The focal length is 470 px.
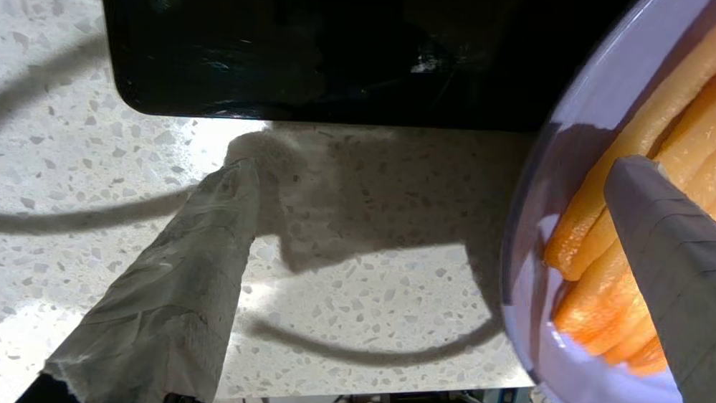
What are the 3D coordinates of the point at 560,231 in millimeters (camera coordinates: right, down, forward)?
(63, 9, 141)

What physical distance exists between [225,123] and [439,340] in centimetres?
10.7

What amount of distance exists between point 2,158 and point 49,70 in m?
0.030

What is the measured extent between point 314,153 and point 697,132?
112 mm

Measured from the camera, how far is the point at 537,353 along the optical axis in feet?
0.489

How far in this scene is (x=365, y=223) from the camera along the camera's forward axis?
15.2 centimetres

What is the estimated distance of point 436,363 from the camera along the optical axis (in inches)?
6.93

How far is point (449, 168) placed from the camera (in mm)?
146

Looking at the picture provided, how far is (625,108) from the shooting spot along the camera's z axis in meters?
0.123

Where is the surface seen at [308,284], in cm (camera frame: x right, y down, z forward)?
(-1.6, 2.8, 16.0)

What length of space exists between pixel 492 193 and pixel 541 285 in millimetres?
34

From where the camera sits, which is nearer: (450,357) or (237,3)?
(237,3)

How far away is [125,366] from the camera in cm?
6.8

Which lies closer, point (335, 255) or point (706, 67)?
point (706, 67)

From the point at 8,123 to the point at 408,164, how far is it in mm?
112

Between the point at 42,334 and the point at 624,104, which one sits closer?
the point at 624,104

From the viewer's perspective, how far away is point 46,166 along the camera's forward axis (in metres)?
0.140

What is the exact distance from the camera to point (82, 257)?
0.151 meters

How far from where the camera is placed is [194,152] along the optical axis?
0.141m

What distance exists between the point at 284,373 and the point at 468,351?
69mm

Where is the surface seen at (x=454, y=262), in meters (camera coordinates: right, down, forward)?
(0.033, 0.021, 0.159)
